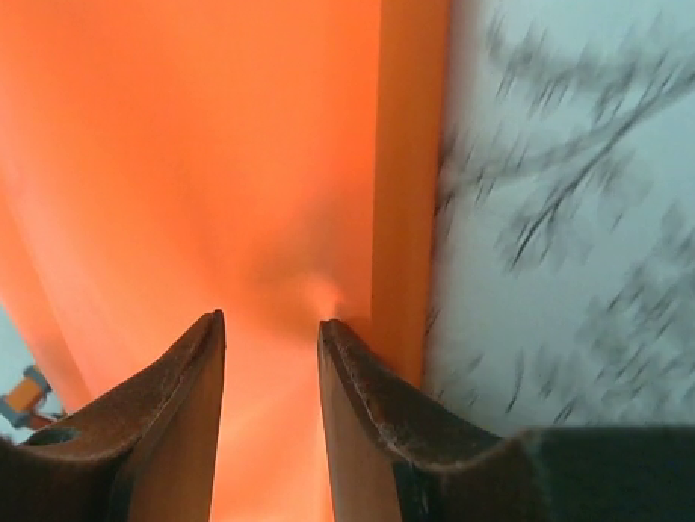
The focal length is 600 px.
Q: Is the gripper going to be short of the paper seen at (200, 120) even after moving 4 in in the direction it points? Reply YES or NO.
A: NO.
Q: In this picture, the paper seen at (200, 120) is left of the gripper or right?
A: left
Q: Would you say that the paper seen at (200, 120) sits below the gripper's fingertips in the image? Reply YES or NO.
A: NO.
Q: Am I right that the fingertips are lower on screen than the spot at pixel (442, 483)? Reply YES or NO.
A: NO.
